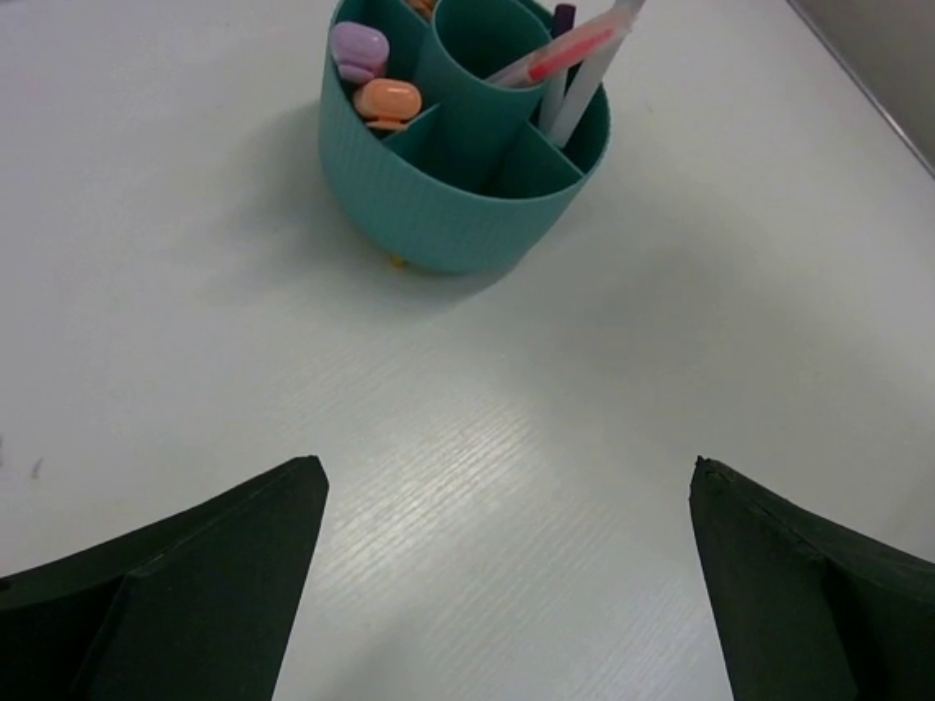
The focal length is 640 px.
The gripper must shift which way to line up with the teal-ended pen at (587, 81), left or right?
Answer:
Right
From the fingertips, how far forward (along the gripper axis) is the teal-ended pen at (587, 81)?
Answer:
About 0.246m
